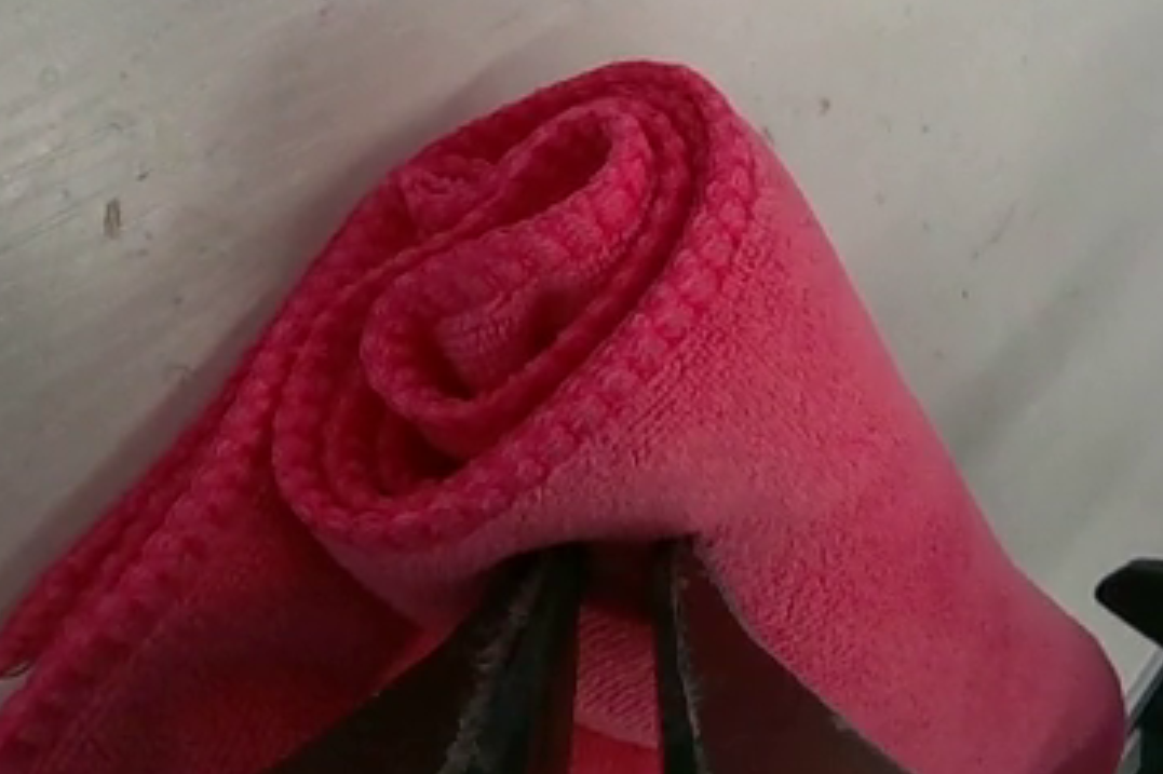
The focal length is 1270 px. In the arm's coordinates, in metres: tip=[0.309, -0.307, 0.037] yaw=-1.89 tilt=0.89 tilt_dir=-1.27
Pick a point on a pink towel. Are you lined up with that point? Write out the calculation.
Pink towel: pixel (587, 325)
Where the gripper would land if lowered straight down: (615, 545)
Error right in the image ~ -0.008 m
Error up in the image ~ 0.031 m
Image right, in the arm's axes = (cos(yaw), sin(yaw)) = (cos(-1.89), sin(-1.89)) = (-0.314, -0.949)
Image up, in the arm's axes = (-sin(yaw), cos(yaw)) = (0.949, -0.314)
Move = error right * image right + error up * image up = -0.008 * (-0.314, -0.949) + 0.031 * (0.949, -0.314) = (0.032, -0.002) m
New position = tip + move = (0.309, -0.307) + (0.032, -0.002) = (0.341, -0.309) m
Length of the move = sqrt(0.032**2 + (-0.002)**2) = 0.032 m
Lined up (within 0.02 m)? 0.032 >= 0.02, so no
